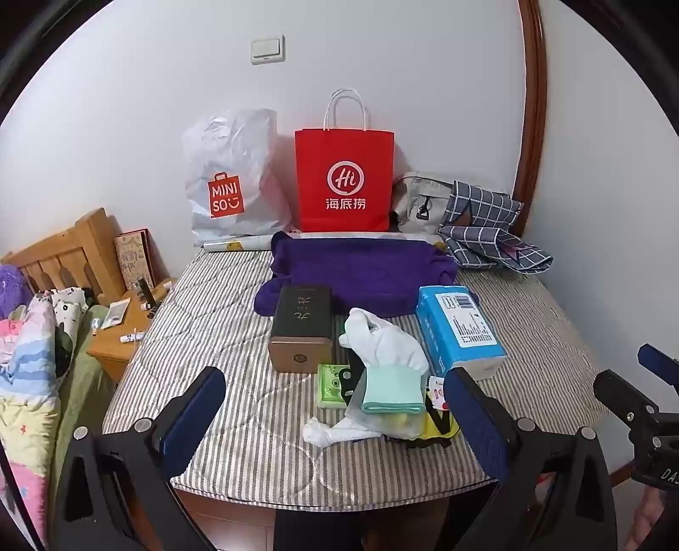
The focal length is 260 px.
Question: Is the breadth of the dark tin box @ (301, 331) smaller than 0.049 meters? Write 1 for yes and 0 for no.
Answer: 0

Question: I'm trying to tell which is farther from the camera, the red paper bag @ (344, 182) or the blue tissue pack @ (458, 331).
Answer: The red paper bag, I'd say.

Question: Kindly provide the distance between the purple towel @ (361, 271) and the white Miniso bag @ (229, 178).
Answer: It comes to 35.9 centimeters.

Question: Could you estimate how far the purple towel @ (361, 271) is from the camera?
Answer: Close to 53.4 centimeters.

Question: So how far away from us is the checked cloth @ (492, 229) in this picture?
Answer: About 45.0 centimeters.

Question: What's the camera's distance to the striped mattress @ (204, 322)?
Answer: About 42.0 centimeters from the camera.

